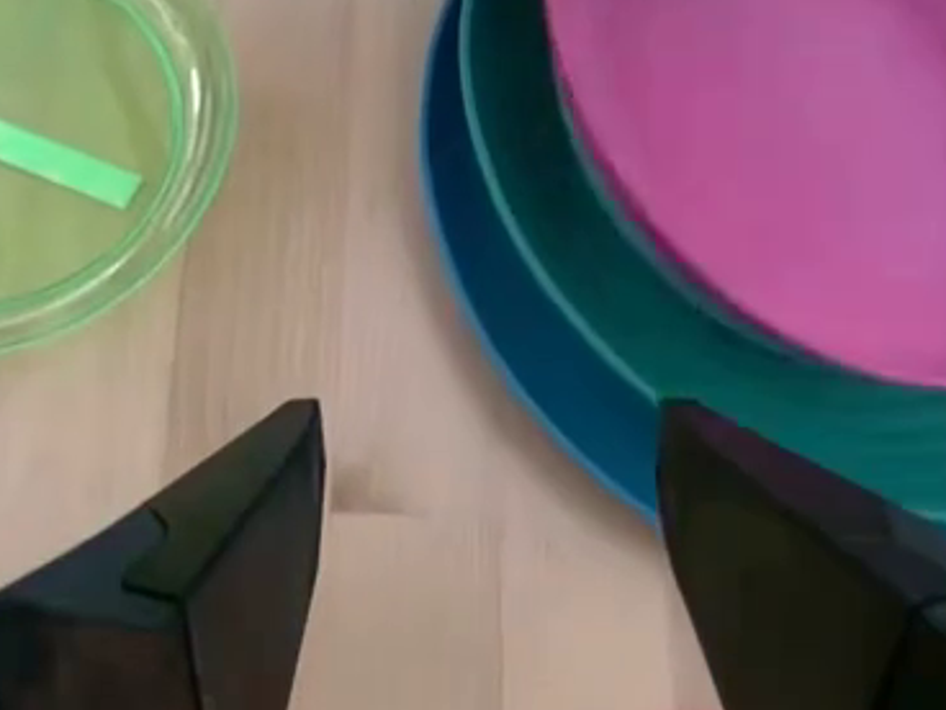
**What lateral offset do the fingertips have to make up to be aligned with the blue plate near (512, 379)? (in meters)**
right: 0.017

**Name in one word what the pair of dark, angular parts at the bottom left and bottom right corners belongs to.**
Gripper

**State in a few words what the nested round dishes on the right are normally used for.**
Holding or serving food

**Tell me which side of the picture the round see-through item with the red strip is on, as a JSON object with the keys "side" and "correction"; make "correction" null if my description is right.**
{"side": "left", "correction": "The strip is green, not red."}

